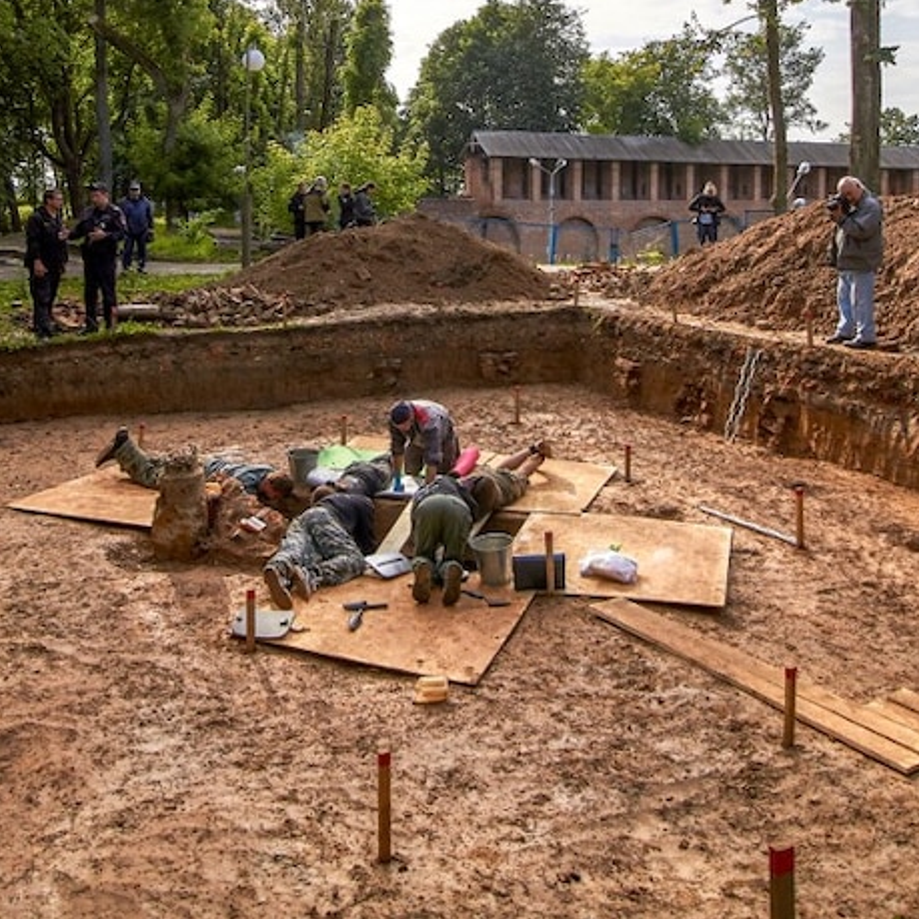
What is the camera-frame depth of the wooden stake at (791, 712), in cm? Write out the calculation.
Edges: (791, 665), (788, 749)
Physical span parallel to the image plane ~ 38.6 cm
Span in the image = sqrt((791 - 788)**2 + (749 - 665)**2) = 84 px
Focal length ~ 1020 px
Distance from the camera = focal length * physical span / span in the image = 1020 * 38.6 / 84 = 468.7 cm
